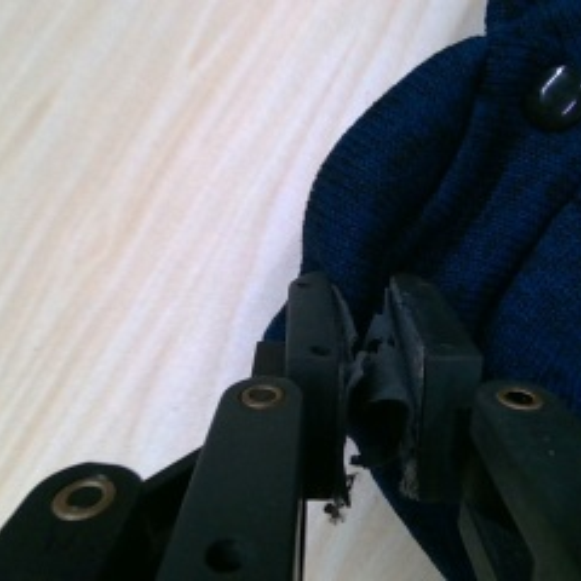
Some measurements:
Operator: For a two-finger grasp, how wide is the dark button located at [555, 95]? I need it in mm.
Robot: 12 mm
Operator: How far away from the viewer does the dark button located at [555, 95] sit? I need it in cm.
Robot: 11.6 cm
